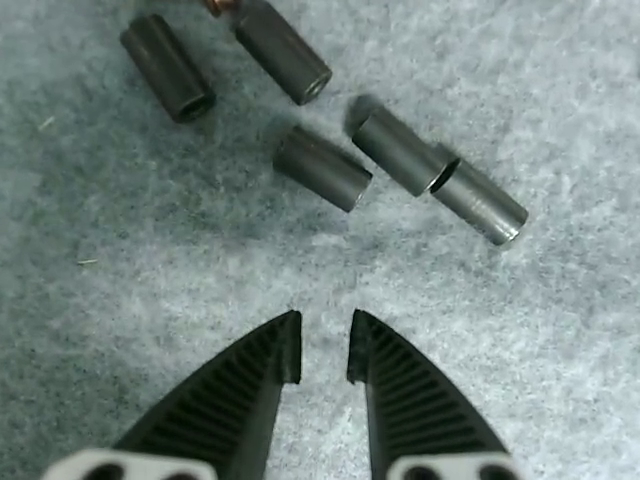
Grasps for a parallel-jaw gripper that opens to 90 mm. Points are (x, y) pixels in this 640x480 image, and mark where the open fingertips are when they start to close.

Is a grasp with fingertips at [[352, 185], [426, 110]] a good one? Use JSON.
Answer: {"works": false, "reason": "blocked"}

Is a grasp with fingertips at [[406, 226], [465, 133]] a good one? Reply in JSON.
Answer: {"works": true}

